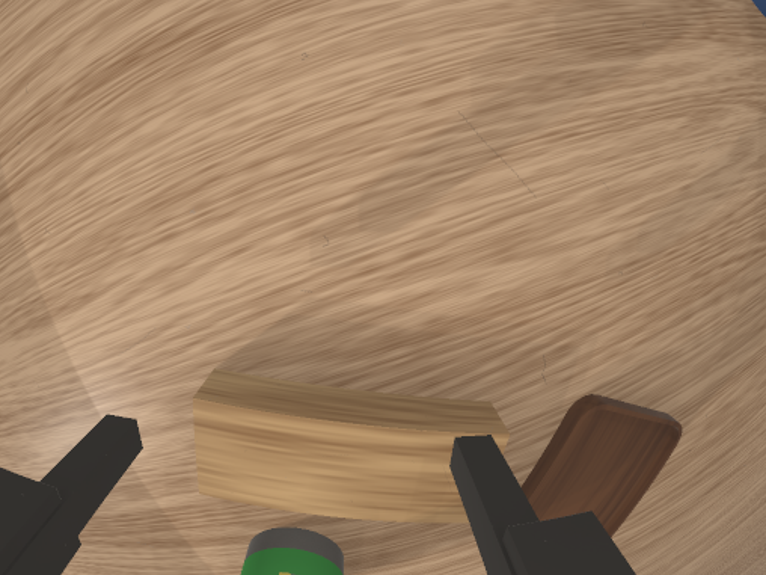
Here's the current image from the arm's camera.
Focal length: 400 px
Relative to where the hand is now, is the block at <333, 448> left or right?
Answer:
right
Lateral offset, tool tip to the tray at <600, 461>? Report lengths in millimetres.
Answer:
right 152
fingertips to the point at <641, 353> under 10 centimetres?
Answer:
No.
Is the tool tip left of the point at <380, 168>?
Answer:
Yes.
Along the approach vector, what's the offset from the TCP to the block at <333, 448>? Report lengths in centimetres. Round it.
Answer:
2
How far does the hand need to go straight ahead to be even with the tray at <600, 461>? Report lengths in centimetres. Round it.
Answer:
4
